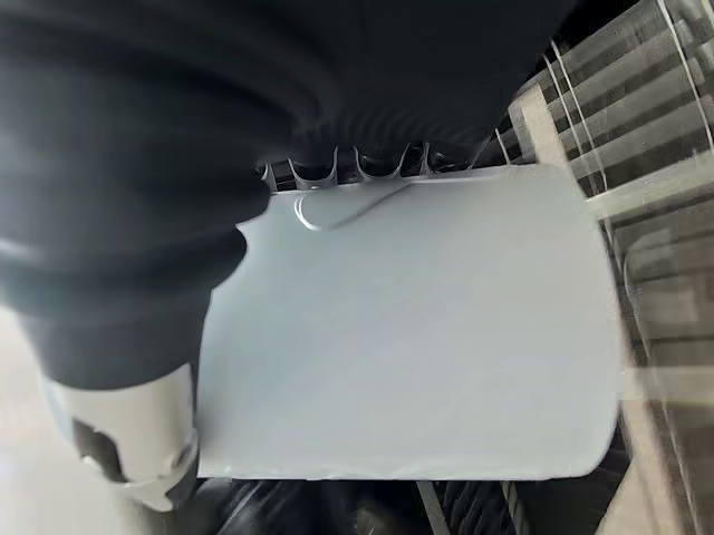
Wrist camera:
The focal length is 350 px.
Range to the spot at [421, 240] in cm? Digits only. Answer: 9
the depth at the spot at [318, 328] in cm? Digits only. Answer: 9
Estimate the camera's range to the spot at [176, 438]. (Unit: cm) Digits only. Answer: 8
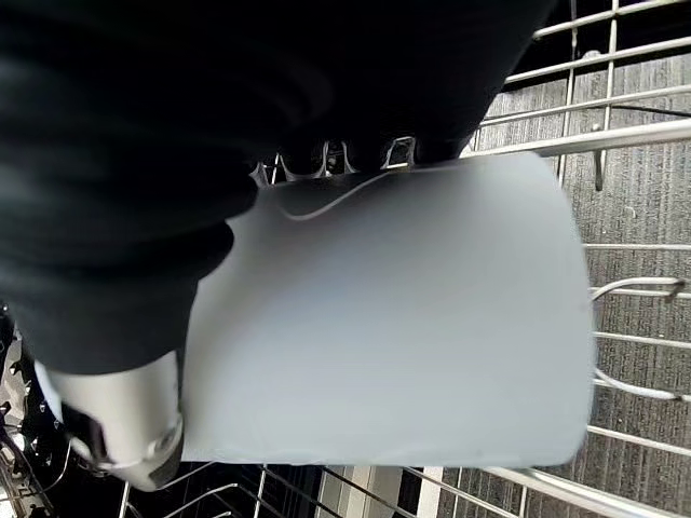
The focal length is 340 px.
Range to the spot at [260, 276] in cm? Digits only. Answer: 9
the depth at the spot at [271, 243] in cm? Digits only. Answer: 10
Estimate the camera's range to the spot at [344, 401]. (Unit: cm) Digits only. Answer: 9
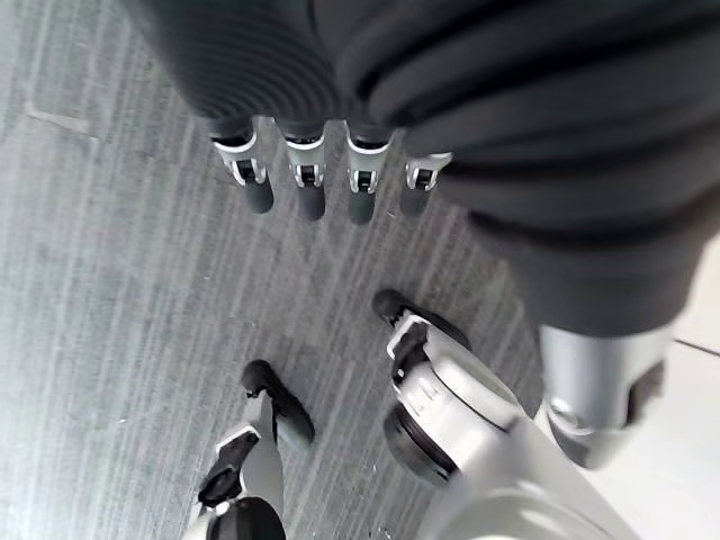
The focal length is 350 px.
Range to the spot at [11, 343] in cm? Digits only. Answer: 66
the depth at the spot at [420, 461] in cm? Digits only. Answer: 30
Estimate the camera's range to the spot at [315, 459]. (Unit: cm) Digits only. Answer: 70
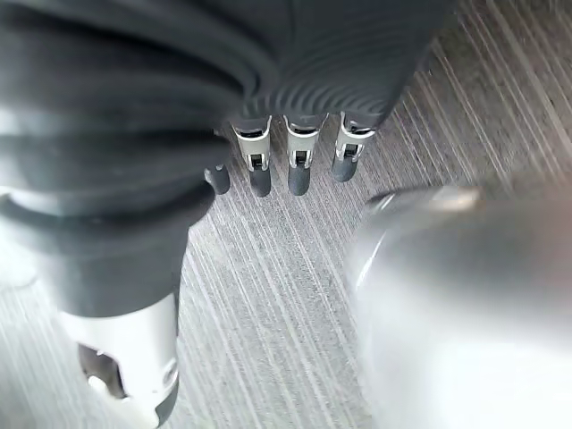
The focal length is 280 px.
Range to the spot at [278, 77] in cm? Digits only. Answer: 8
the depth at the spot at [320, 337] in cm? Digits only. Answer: 43
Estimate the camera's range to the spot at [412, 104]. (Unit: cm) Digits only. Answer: 38
